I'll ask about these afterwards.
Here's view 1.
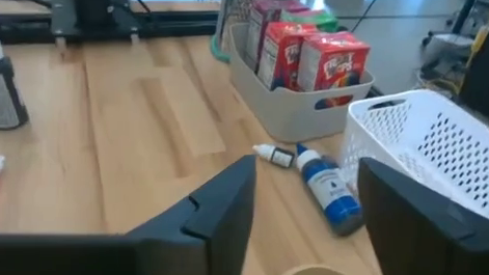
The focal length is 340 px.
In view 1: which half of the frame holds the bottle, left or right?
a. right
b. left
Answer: a
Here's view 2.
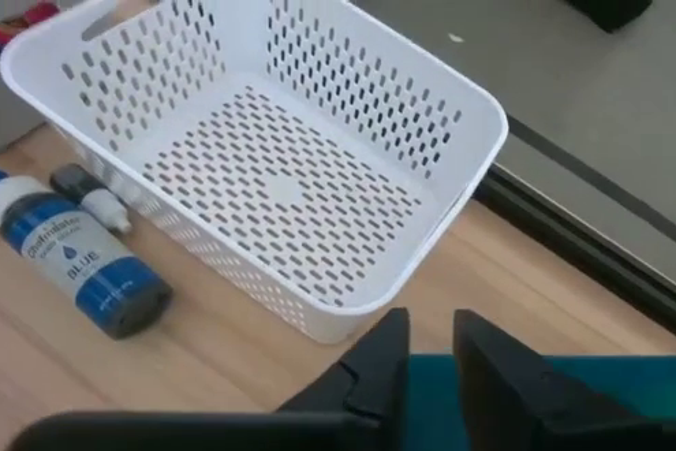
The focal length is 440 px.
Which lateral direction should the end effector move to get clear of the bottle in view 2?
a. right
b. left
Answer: a
